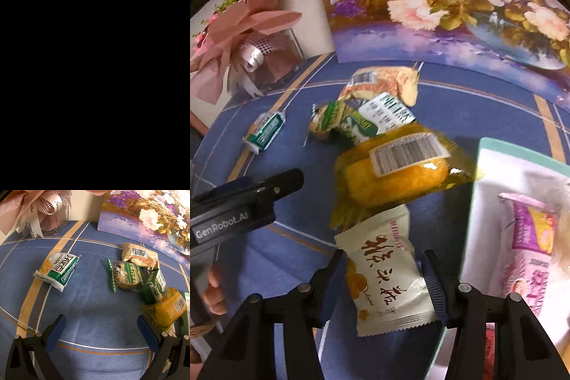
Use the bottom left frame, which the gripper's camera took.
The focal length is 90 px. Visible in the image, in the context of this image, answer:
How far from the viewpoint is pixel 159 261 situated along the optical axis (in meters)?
0.214

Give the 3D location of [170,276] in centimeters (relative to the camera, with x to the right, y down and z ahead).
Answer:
(21.6, -3.0, 19.2)

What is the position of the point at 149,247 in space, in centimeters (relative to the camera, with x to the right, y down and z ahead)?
(18.3, -13.4, 24.7)

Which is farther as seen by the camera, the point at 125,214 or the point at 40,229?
the point at 125,214

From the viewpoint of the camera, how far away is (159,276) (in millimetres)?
134

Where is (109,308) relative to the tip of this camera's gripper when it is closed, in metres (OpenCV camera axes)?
(0.013, -0.005, 0.007)

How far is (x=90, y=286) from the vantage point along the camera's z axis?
150 millimetres

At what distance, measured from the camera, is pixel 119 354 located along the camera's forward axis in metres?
0.100

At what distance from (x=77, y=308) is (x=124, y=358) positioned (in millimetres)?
107

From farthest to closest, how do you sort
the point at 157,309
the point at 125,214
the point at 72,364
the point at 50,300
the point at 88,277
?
the point at 125,214
the point at 88,277
the point at 50,300
the point at 157,309
the point at 72,364

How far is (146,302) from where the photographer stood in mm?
142

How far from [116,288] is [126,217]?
22.0cm

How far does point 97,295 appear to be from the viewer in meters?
0.144

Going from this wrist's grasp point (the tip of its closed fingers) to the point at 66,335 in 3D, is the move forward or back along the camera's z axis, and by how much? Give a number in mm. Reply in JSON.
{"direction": "back", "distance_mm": 20}

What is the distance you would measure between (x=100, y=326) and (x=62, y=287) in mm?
78

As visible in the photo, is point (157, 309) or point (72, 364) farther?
point (157, 309)

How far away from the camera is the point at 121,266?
151mm

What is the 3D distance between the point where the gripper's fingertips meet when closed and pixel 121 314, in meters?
0.033

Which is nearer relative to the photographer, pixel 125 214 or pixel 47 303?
pixel 47 303

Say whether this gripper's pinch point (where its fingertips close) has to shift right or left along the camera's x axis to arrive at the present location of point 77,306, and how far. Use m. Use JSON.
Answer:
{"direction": "left", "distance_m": 0.035}

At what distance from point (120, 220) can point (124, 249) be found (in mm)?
116

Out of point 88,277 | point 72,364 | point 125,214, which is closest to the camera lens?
point 72,364

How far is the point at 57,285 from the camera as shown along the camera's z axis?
0.121m

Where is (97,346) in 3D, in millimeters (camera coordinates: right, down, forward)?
(2, 86, 105)

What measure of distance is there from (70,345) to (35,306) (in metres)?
0.084

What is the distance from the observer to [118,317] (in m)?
0.129

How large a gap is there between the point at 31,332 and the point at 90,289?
4.93 inches
